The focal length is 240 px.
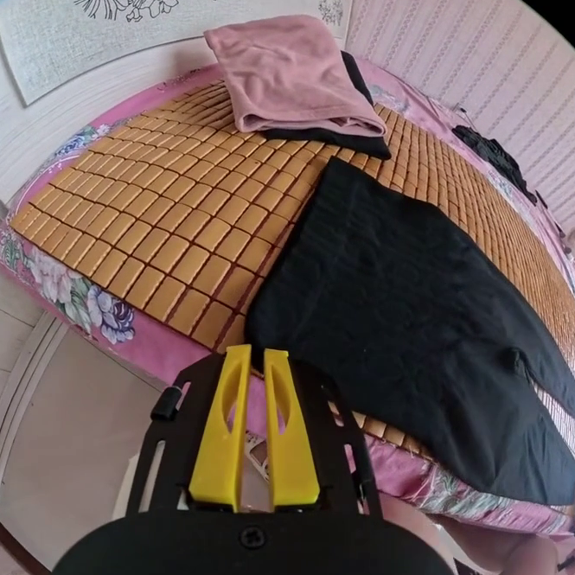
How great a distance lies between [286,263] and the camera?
30.5cm

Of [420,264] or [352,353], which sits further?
[420,264]

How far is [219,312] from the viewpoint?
0.265 meters

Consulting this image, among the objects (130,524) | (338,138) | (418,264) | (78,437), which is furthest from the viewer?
(78,437)

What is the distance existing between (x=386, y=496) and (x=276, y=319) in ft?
0.952

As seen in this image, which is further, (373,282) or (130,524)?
(373,282)

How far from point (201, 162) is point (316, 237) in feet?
0.768

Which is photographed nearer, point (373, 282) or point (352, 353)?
point (352, 353)

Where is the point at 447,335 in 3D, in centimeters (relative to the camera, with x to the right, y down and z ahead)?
(23.9, 5.8, 31.7)

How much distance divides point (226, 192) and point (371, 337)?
11.30 inches

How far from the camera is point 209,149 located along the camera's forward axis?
1.314ft

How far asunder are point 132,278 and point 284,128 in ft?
1.309

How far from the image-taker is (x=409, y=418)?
9.84 inches

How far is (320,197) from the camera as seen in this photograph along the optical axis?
0.379 meters

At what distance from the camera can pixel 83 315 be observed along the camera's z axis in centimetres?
25.9

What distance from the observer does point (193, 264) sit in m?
0.284

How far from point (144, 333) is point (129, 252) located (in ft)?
0.358

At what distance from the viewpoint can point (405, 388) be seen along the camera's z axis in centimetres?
26.7

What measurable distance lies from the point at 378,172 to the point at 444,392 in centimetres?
44.6

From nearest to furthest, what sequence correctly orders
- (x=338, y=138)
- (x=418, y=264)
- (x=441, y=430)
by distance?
1. (x=441, y=430)
2. (x=418, y=264)
3. (x=338, y=138)

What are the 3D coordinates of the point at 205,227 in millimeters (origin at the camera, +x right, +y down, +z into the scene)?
(-106, -82, 311)

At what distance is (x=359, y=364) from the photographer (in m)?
0.269

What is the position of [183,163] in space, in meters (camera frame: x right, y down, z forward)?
(-0.164, -0.215, 0.367)
